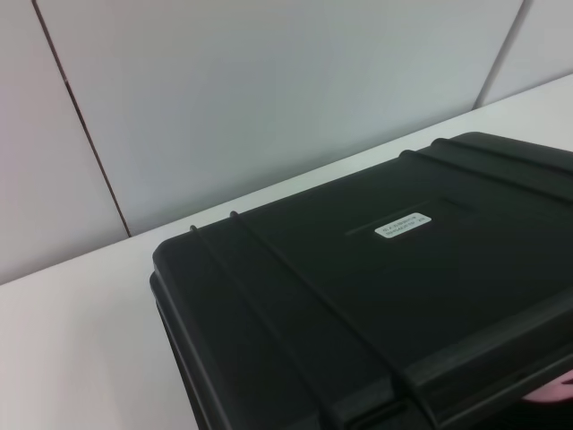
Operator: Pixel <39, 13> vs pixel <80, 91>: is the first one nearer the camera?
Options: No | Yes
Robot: Yes
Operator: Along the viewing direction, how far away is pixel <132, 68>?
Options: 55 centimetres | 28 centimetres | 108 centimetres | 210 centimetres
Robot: 28 centimetres
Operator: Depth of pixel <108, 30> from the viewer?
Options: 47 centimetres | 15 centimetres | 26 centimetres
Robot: 26 centimetres
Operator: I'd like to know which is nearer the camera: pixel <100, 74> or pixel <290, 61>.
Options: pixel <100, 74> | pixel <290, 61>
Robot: pixel <100, 74>
